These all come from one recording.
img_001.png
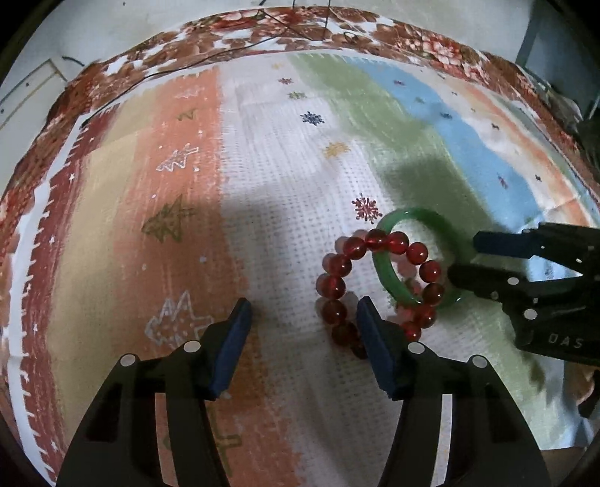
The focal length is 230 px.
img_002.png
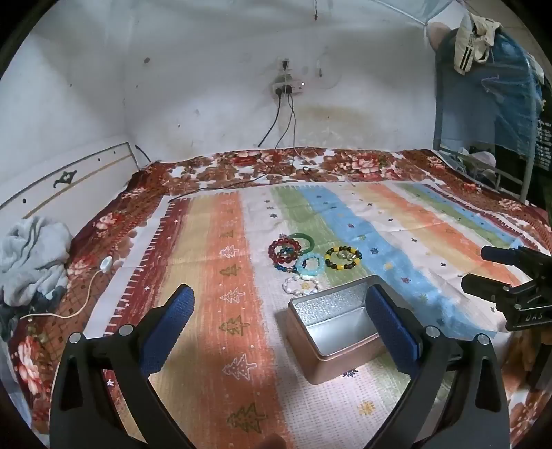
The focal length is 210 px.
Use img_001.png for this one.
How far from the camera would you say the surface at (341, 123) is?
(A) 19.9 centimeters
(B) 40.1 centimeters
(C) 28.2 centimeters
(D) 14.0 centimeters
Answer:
A
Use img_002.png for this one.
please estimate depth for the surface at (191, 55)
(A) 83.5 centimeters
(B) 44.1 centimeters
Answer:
A
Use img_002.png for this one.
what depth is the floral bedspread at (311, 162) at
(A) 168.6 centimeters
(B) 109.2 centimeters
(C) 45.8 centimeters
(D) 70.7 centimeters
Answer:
B
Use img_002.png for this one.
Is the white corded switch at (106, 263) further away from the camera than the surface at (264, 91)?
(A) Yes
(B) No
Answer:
B
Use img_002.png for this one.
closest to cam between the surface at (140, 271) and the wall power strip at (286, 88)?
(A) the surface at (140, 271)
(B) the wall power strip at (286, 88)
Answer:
A
